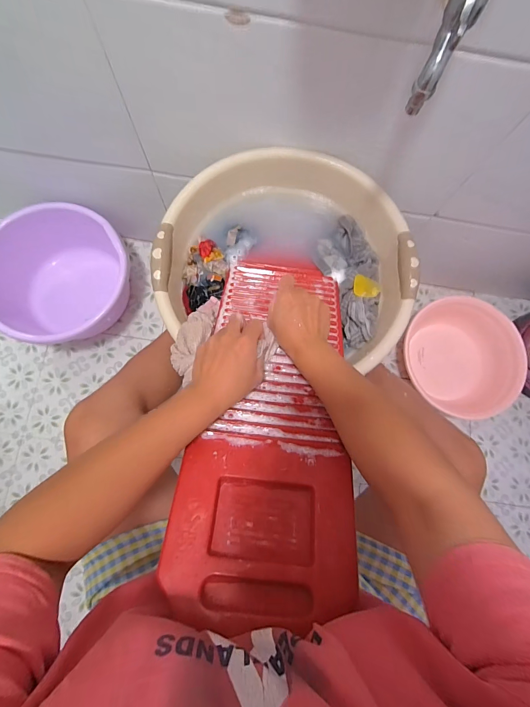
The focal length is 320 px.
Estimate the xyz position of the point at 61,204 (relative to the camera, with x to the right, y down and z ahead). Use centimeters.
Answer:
(-48.8, -35.6, 76.6)

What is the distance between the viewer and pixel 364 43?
1.335 ft

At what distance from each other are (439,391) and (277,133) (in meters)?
0.801

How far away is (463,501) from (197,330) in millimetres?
359

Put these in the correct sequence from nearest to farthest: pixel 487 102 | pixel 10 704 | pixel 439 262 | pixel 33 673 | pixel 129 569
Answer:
1. pixel 10 704
2. pixel 33 673
3. pixel 129 569
4. pixel 487 102
5. pixel 439 262

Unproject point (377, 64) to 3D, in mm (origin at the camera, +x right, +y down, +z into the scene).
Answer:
(150, -385, 426)

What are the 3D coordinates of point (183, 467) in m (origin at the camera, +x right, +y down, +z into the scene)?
(-0.092, 0.130, 0.363)

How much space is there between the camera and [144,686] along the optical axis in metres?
0.203

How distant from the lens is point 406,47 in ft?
1.286

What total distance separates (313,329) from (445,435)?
320 mm

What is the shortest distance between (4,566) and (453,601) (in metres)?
0.325

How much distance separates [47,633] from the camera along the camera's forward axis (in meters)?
0.230

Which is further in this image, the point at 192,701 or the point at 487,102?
the point at 487,102

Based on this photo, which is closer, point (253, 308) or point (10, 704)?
point (10, 704)

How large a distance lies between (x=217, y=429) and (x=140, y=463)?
96 millimetres

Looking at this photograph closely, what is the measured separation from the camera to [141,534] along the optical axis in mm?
465

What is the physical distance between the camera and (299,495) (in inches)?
14.18

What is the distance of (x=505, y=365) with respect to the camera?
87.5 cm

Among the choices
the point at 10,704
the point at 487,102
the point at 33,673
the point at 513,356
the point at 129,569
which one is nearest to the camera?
the point at 10,704

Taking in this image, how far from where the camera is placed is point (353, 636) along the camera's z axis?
0.233m

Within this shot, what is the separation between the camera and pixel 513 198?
0.885 meters

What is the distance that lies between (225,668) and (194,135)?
858 millimetres

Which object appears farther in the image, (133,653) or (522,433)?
(522,433)
